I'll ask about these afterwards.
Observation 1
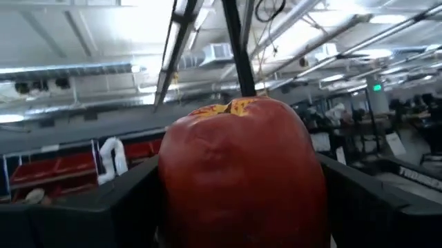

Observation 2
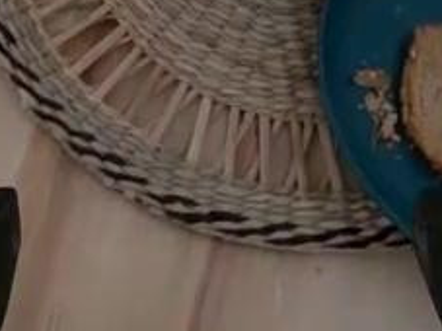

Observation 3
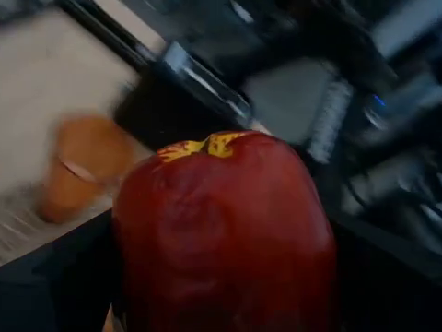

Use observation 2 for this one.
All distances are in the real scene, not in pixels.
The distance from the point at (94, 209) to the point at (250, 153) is 0.08 metres.
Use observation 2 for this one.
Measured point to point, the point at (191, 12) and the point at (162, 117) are 0.06 metres apart.
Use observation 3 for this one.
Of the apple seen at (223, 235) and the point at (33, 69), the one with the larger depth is the point at (33, 69).
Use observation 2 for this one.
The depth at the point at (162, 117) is 0.29 metres.
